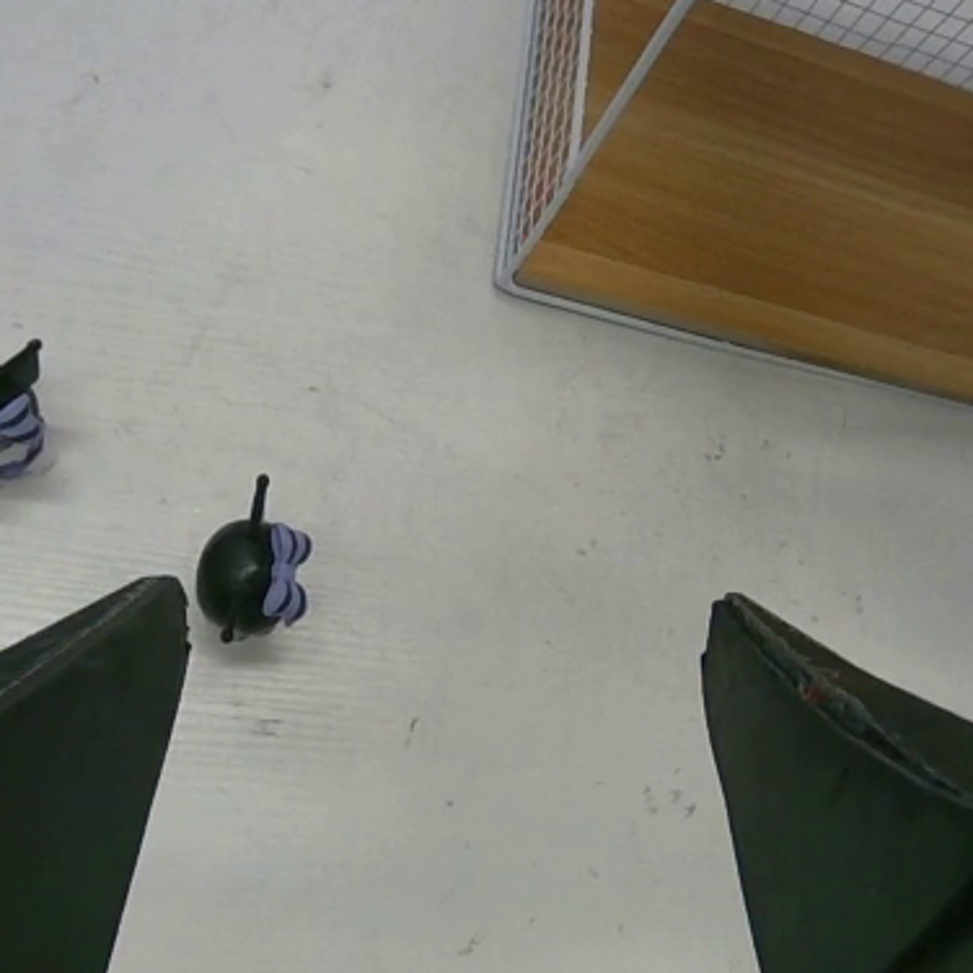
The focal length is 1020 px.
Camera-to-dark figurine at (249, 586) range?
roughly 0.317 meters
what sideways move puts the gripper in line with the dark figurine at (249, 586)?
0.067 meters left
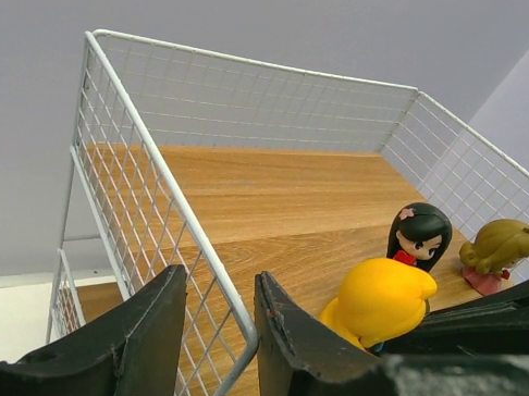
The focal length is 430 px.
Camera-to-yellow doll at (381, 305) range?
roughly 0.190 meters
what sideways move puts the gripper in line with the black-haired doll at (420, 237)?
0.110 meters right
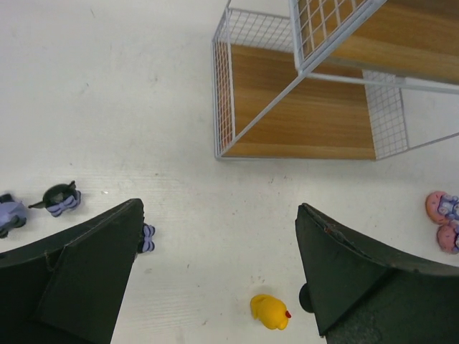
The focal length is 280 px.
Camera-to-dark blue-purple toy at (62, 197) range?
roughly 0.317 meters
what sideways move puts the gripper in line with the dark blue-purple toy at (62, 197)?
0.184 meters left
